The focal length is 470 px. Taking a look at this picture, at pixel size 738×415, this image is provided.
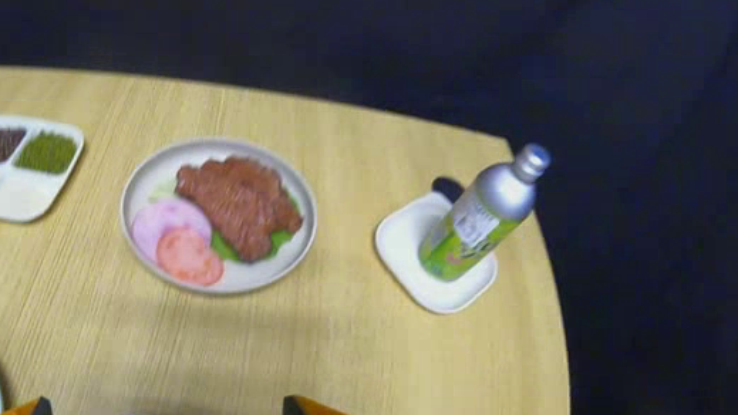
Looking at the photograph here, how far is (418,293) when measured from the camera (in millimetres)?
462

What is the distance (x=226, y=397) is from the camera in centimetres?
34.3

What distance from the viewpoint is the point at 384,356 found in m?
0.418

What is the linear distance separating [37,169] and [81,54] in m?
0.299

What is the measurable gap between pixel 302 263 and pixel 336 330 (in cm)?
8.3

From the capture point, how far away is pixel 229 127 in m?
0.547

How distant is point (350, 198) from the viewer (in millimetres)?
527

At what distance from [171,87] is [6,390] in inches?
18.82

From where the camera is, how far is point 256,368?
0.369m

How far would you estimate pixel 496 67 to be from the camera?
66.0 cm

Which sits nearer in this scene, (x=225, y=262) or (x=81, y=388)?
(x=81, y=388)

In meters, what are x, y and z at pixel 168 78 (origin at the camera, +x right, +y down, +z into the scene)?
(-0.287, -0.228, 0.631)

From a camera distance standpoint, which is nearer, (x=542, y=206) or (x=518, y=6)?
(x=518, y=6)

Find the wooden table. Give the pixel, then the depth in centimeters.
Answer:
[101, 319], 34.4 centimeters

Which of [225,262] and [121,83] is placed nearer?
[225,262]

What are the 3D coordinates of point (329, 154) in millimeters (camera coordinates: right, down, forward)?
(-47, -73, 565)

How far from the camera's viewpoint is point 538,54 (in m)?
0.640

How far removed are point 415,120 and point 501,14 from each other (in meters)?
0.221
